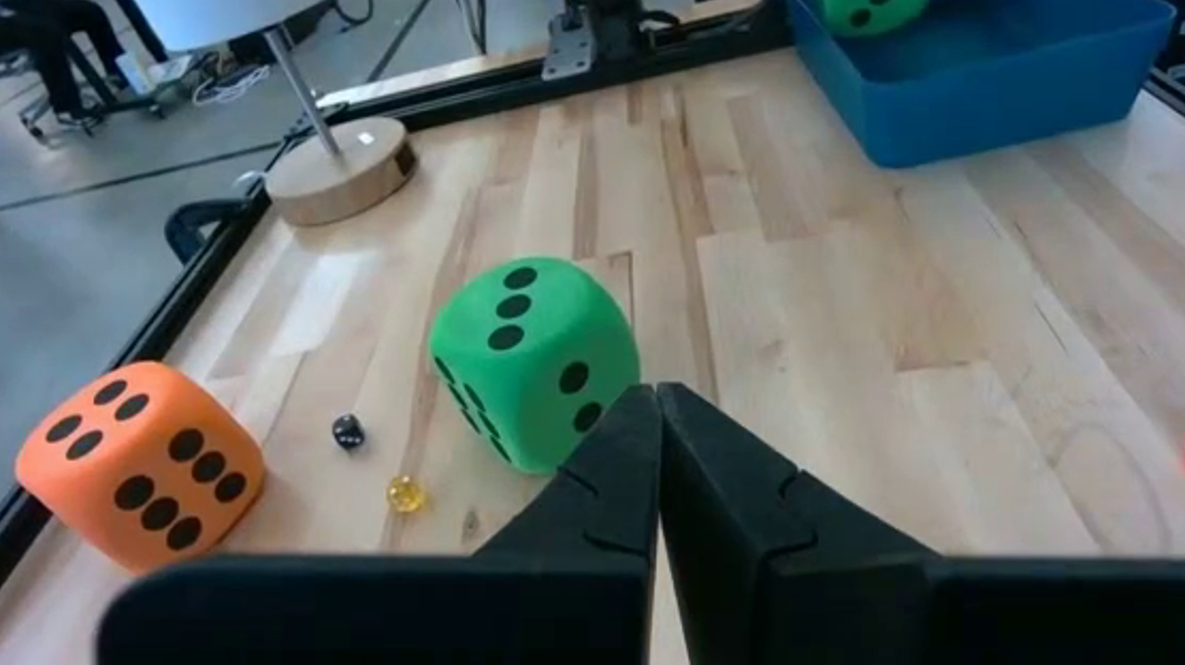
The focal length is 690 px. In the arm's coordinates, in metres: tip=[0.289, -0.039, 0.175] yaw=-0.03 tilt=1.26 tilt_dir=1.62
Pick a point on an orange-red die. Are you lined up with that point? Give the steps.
Orange-red die: at (137, 461)
Spot straight below the gripper: below the image
Gap right in the image ≈ -0.263 m
Gap up in the image ≈ 0.128 m
Image right, in the arm's axes = (cos(yaw), sin(yaw)) = (cos(-0.03), sin(-0.03)) = (1.000, -0.030)
Image up, in the arm's axes = (-sin(yaw), cos(yaw)) = (0.030, 1.000)
Move = gap right × image right + gap up × image up = -0.263 × (1.000, -0.030) + 0.128 × (0.030, 1.000) = (-0.259, 0.136) m
New position = tip + move = (0.289, -0.039) + (-0.259, 0.136) = (0.030, 0.097) m
Distance to move = √((-0.259)² + 0.136²) = 0.293 m
Lined up (within 0.02 m)? 0.293 ≥ 0.02, so no
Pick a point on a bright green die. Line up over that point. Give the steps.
Bright green die: at (529, 361)
Spot straight below the gripper: below the image
Gap right in the image ≈ -0.068 m
Gap up in the image ≈ 0.142 m
Image right, in the arm's axes = (cos(yaw), sin(yaw)) = (cos(-0.03), sin(-0.03)) = (1.000, -0.030)
Image up, in the arm's axes = (-sin(yaw), cos(yaw)) = (0.030, 1.000)
Move = gap right × image right + gap up × image up = -0.068 × (1.000, -0.030) + 0.142 × (0.030, 1.000) = (-0.064, 0.144) m
New position = tip + move = (0.289, -0.039) + (-0.064, 0.144) = (0.225, 0.105) m
Distance to move = √((-0.064)² + 0.144²) = 0.158 m
Lined up to begin with (within 0.02 m)? 0.158 ≥ 0.02, so no
